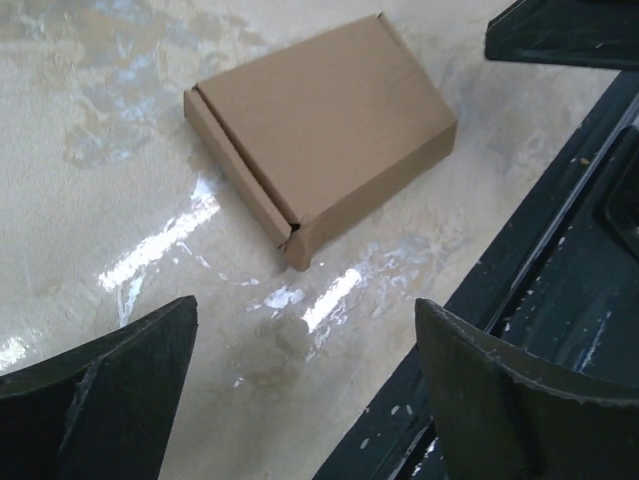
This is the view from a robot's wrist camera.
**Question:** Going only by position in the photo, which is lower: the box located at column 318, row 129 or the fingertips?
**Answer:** the fingertips

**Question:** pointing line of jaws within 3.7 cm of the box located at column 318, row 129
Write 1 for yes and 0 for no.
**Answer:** 1

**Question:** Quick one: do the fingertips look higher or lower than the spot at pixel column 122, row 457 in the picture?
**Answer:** higher

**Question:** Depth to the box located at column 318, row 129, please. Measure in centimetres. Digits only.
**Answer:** 19.3

